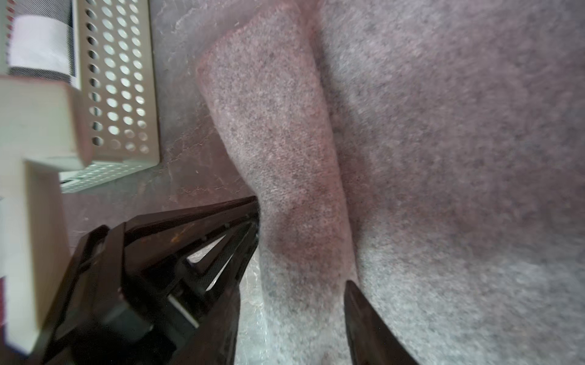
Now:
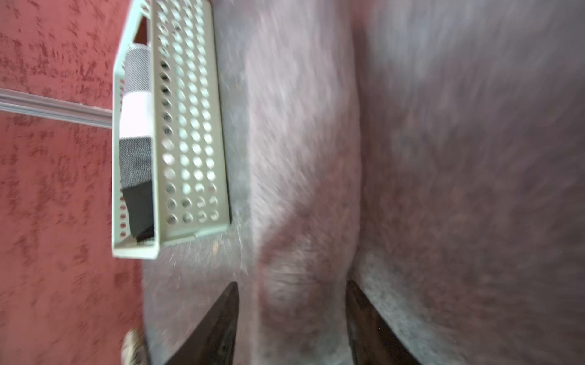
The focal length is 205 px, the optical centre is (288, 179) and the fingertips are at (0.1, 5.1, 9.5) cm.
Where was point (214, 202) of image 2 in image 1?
[143, 138]
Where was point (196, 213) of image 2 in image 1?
[124, 143]
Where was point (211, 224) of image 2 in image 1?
[141, 157]
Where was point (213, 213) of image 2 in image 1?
[143, 146]
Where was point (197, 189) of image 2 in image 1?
[126, 121]
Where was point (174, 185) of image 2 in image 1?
[99, 110]
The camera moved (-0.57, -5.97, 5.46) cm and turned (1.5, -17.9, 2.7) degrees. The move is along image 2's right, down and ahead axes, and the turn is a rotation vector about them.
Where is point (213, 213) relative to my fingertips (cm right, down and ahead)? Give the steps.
Same point in image 1: (143, 146)
Lens distortion: small, but non-square pixels can throw off triangulation
Depth ≈ 23.9 cm
Right of the camera ≈ -8.8 cm
Down from the camera ≈ 3.8 cm
Offset = (right, down, depth) − fingertips = (-8.8, 3.8, 23.9) − (0.1, 5.1, 9.5) = (-8.9, -1.3, 14.4) cm
Between the fingers? no
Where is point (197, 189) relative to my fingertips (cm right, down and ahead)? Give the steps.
Same point in image 1: (126, 121)
Lens distortion: small, but non-square pixels can throw off triangulation
Depth ≈ 23.2 cm
Right of the camera = (x − centre x) × depth / focal length = (197 − 288) × 23.2 / 205 = -10.3 cm
Down from the camera = (y − centre y) × depth / focal length = (189 − 179) × 23.2 / 205 = 1.1 cm
Offset = (right, down, depth) − fingertips = (-10.3, 1.1, 23.2) − (0.1, 5.1, 9.5) = (-10.4, -4.0, 13.7) cm
Between the fingers? no
